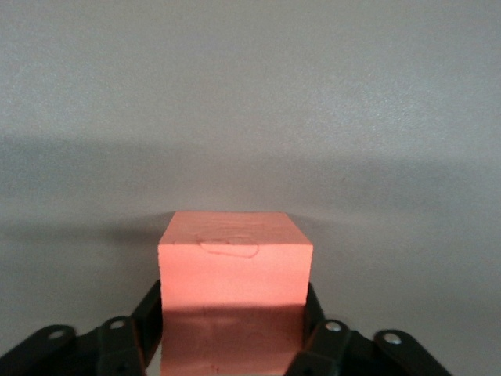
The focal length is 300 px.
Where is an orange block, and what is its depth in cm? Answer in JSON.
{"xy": [236, 268], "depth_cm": 12.3}
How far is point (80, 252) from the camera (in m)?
0.167
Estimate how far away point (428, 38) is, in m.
0.168
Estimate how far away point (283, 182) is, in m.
0.172
